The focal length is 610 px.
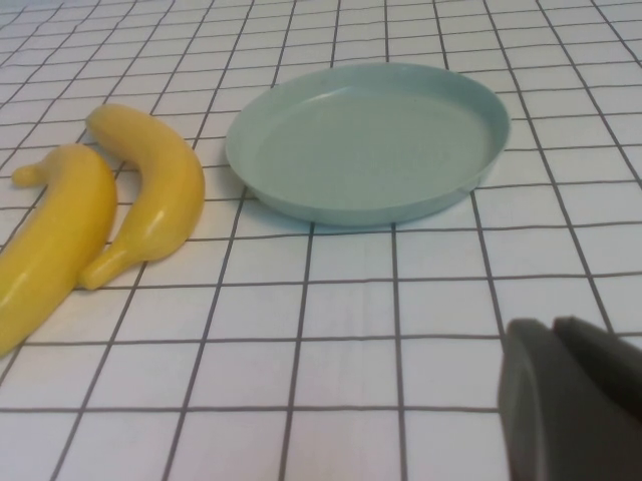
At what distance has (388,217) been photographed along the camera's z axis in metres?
0.378

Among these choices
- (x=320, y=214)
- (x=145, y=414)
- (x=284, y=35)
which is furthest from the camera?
(x=284, y=35)

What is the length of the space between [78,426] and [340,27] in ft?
1.740

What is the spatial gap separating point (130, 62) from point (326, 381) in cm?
50.3

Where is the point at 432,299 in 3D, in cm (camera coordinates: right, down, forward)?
(6.2, 2.5, 33.4)

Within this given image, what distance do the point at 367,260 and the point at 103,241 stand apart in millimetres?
170

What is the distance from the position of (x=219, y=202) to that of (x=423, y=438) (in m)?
0.234

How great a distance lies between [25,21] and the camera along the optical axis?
0.828 metres

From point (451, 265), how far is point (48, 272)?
0.229m

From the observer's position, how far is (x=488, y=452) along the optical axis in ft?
0.850

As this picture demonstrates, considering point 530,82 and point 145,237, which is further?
point 530,82

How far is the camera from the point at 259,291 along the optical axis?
0.356 m

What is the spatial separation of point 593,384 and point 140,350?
0.277 meters

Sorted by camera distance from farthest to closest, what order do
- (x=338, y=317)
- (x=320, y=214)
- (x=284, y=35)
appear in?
(x=284, y=35), (x=320, y=214), (x=338, y=317)

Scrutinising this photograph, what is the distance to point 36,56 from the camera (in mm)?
714

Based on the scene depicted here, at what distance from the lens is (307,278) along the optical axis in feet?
1.180

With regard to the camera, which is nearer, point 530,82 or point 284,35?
point 530,82

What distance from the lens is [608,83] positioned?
504 mm

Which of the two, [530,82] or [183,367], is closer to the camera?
[183,367]

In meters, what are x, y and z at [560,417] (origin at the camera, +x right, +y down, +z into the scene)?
(0.032, 0.021, 0.080)

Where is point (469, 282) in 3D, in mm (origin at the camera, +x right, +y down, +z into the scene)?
(84, 16, 341)

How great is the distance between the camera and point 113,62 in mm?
673

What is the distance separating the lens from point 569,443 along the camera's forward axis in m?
0.073
